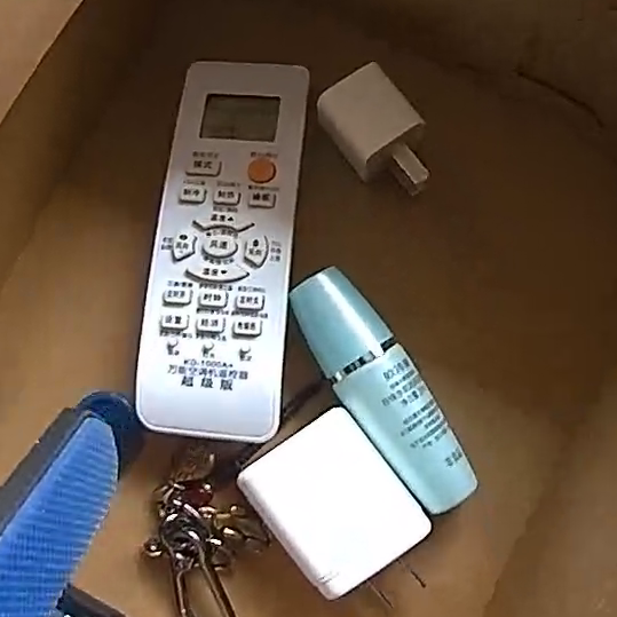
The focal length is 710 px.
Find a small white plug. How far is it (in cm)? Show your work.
Pixel: (366, 117)
Edges: (341, 80), (420, 189)
Span in pixels = √((420 - 341)² + (189 - 80)²) = 135 px
Physical span ≈ 4.7 cm
Depth = focal length × physical span / span in pixels = 710 × 4.7 / 135 = 24.7 cm
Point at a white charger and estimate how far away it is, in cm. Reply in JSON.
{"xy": [329, 495], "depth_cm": 20.3}
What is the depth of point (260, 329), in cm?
21.8
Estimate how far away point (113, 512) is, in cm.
22.0
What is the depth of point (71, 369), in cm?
23.3
